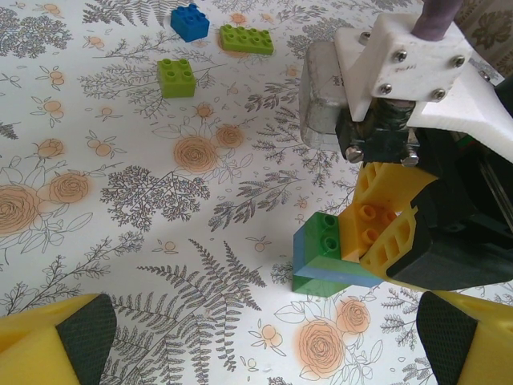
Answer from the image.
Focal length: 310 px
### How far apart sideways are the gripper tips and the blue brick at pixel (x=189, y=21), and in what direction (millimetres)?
80 millimetres left

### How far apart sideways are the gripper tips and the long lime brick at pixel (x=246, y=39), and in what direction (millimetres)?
18 millimetres left

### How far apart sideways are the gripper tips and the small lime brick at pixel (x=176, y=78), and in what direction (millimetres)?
83 millimetres left

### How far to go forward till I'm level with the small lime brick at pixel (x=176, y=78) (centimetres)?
25.1 centimetres

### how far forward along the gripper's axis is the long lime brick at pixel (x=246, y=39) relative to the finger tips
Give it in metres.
0.348 metres

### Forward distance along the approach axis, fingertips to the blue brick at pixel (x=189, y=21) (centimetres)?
32.2 centimetres

